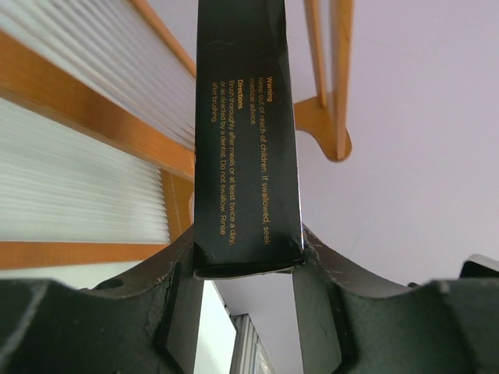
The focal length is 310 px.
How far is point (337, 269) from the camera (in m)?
0.085
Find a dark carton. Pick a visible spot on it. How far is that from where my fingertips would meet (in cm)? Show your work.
Where the fingertips would meet: at (248, 225), depth ≈ 14.9 cm
Dark carton: at (245, 156), depth ≈ 11.5 cm
Forward = object depth − fingertip depth = 11.5 − 14.9 = -3.4 cm
Right of the fingertips ≈ 0.0 cm
Down from the fingertips ≈ -3.0 cm
Distance = √(forward² + right² + down²) = √((-3.4)² + 0.0² + (-3.0)²) = 4.5 cm
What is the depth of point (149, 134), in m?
0.185
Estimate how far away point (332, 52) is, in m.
0.223
